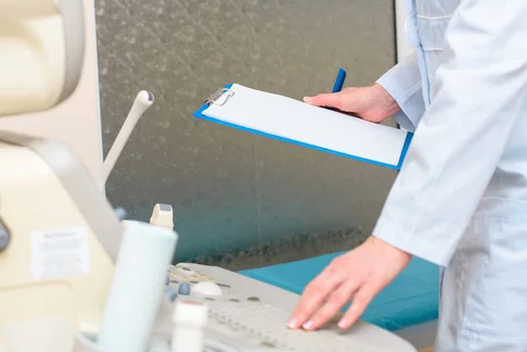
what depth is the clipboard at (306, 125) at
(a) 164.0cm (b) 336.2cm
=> (a) 164.0cm
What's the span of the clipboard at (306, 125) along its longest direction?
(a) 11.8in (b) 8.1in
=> (a) 11.8in
